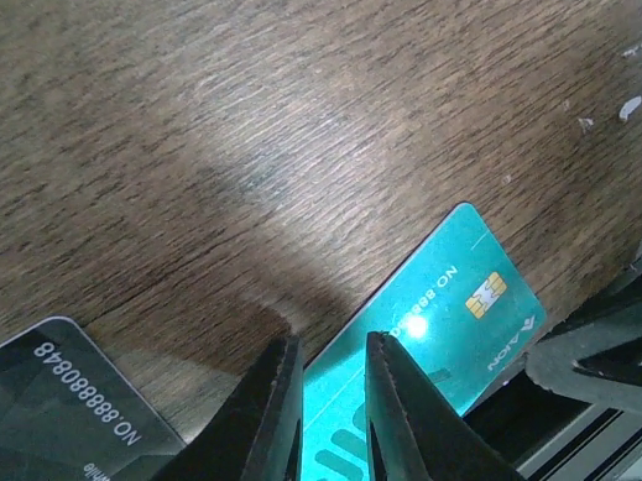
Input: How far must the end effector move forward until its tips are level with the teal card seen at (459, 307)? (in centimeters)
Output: 2.0
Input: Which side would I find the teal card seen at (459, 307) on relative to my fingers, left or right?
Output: right
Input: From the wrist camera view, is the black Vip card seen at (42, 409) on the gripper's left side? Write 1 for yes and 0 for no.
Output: 1
